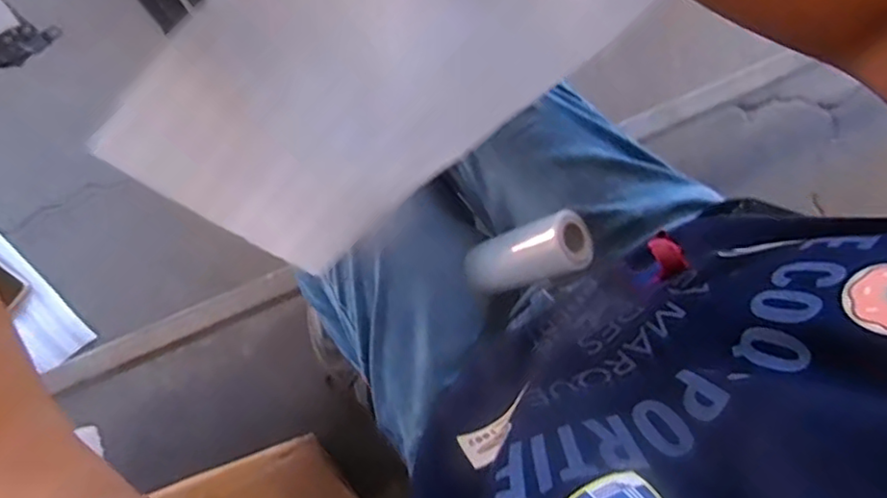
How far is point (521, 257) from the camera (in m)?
0.498
